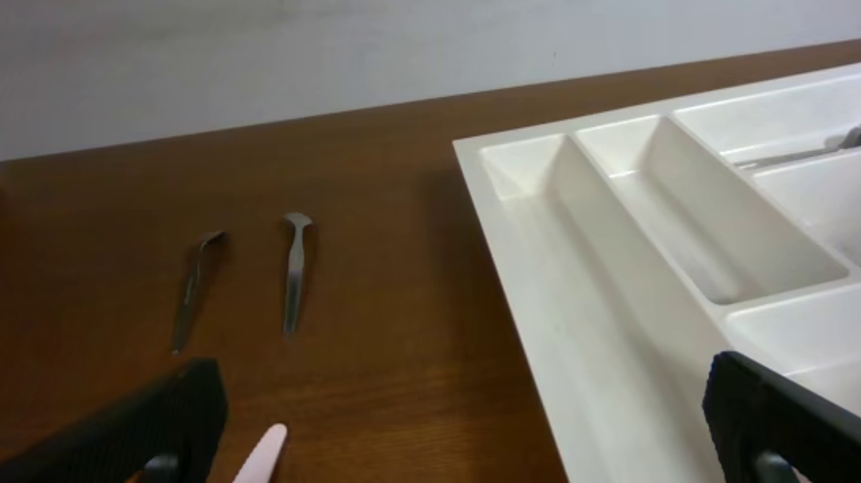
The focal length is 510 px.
- Should the gripper move to the right or to the left in order to line up with the metal utensil located at [182, 317]?
(A) left
(B) right
- A
- To bring the tray located at [715, 248] to the metal utensil located at [182, 317], is the motion to the right or to the left in the image?
(A) left
(B) right
- A
- Would the fingertips overshoot the metal utensil located at [182, 317] if the gripper advanced 5 inches?
(A) No
(B) Yes
- A
